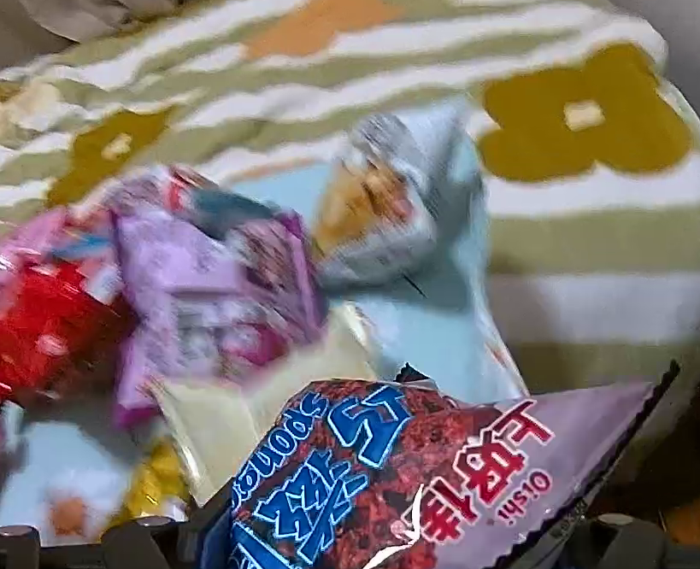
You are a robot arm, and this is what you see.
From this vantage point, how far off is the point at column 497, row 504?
9.0 cm
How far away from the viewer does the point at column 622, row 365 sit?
60.9 cm
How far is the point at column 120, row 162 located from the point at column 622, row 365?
73.9 cm
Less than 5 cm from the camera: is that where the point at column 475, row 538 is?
No
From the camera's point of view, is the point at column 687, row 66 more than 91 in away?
No
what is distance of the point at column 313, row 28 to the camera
101.8 cm
